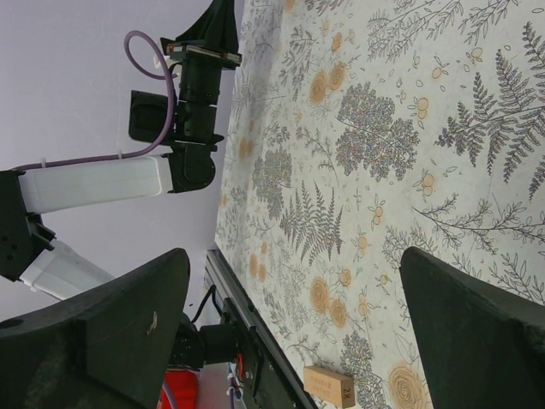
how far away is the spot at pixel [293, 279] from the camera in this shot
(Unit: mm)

469 millimeters.

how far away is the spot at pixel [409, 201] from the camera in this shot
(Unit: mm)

286 millimeters.

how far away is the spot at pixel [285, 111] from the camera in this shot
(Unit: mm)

519 millimeters.

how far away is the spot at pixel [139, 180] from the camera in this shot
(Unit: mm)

517 millimeters.

